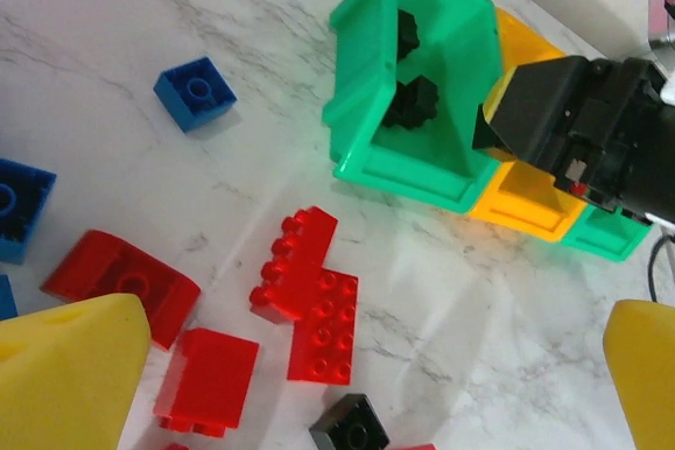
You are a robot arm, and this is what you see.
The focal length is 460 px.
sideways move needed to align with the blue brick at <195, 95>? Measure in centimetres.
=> Left: 10.8 centimetres.
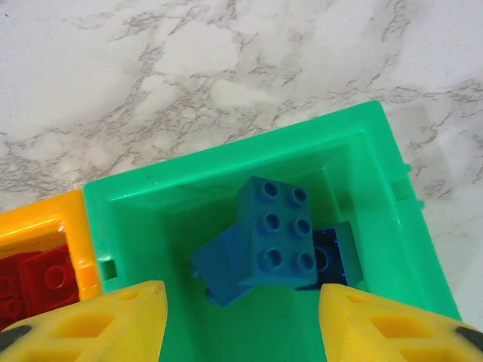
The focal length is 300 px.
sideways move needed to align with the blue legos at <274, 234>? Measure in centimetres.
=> Right: 1.4 centimetres.
